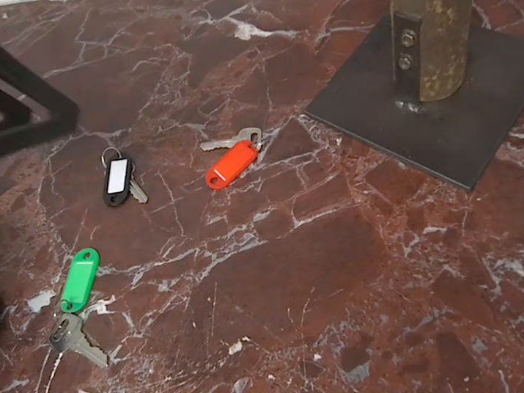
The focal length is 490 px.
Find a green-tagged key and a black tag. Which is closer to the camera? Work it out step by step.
Green-tagged key: pixel (84, 265), depth ~ 37.5 cm
Black tag: pixel (119, 168), depth ~ 41.8 cm
Comparison: 37.5 < 41.8
Closer: green-tagged key
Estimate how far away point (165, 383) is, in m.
0.314
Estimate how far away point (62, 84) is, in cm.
50.8
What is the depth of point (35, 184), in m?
0.438
